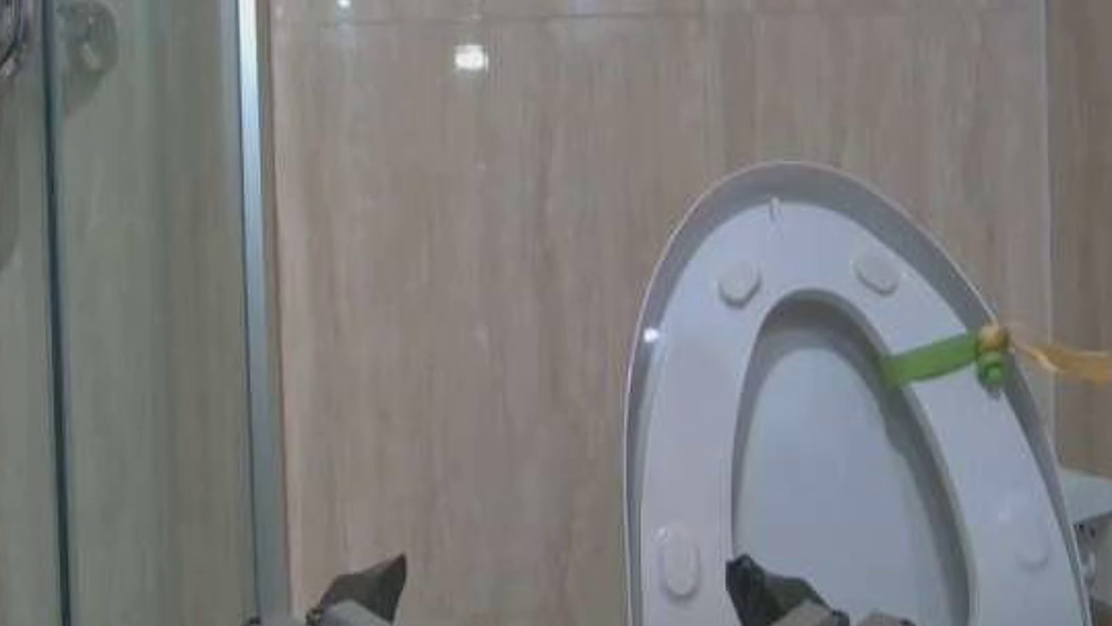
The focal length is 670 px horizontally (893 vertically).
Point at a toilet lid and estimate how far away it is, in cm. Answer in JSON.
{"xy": [910, 498], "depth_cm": 62.0}
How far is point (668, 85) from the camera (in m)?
0.929
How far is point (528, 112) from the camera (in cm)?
92.7
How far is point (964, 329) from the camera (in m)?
0.604
